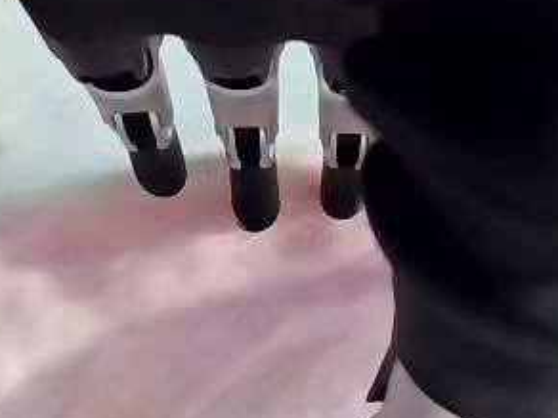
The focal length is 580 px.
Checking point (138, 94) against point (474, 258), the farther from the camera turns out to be point (138, 94).
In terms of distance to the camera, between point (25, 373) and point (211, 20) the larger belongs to point (25, 373).
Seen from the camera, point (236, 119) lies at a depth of 0.170 m.
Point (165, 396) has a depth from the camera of 0.178 m.
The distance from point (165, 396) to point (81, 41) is 0.115 m.
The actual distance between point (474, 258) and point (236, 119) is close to 0.120 m.
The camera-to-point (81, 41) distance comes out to 0.104 m.
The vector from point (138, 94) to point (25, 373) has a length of 0.103 m.
